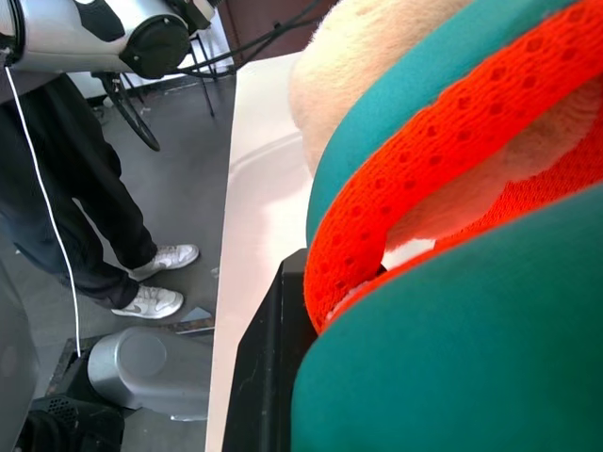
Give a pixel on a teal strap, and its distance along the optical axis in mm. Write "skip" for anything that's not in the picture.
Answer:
<453, 367>, 45 mm
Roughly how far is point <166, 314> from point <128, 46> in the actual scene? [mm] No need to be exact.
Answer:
862
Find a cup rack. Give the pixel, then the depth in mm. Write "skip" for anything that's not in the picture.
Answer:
skip
